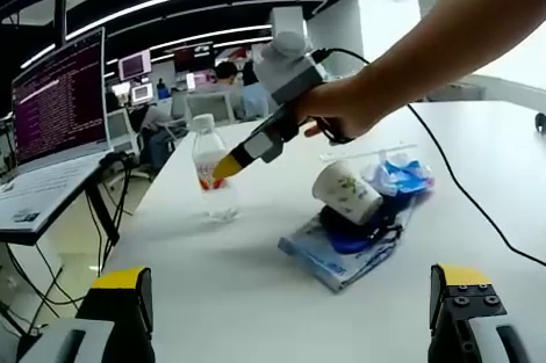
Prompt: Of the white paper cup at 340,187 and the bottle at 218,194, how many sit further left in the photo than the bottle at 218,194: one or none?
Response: None

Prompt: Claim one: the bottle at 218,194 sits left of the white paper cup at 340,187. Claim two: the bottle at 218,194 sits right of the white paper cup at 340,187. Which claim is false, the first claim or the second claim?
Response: The second claim

